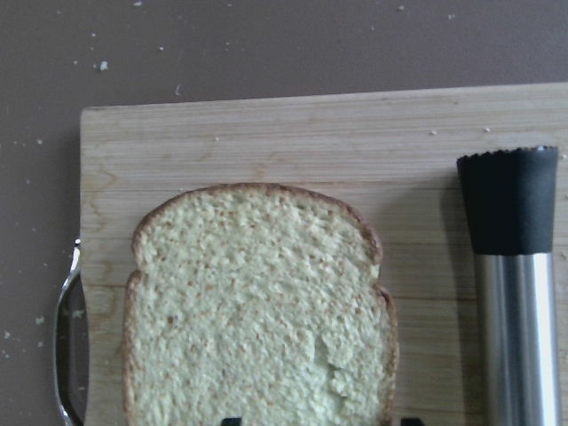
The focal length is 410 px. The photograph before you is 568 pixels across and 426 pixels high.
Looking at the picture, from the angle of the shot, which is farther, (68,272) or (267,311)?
(68,272)

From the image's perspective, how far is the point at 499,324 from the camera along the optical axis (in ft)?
0.47

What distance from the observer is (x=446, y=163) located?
0.549 feet

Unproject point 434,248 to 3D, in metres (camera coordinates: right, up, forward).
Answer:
(0.061, -0.015, 0.167)

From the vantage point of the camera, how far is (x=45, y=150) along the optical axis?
221mm

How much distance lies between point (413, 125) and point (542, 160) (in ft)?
0.17

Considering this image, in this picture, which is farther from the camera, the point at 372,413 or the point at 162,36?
the point at 162,36

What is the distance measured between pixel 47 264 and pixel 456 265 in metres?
0.20

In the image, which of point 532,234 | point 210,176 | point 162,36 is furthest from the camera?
point 162,36

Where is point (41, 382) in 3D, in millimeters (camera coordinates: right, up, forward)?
(-131, -92, 219)

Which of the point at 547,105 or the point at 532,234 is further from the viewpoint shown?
the point at 547,105

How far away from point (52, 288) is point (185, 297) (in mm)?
99

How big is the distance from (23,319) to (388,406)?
7.63 inches

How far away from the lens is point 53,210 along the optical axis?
0.721 ft

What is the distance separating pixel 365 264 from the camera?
0.15 meters

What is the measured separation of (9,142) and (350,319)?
0.676ft

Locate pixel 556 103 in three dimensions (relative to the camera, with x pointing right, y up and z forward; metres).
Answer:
(0.106, 0.043, 0.161)

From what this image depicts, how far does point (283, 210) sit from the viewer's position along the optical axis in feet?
0.53

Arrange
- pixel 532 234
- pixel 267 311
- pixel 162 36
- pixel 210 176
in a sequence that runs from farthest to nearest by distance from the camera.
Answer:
pixel 162 36 > pixel 210 176 > pixel 267 311 > pixel 532 234

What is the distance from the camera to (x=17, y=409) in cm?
22.2

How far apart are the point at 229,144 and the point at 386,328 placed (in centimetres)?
10.2

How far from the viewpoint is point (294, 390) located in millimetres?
159

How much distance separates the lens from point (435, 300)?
167 mm
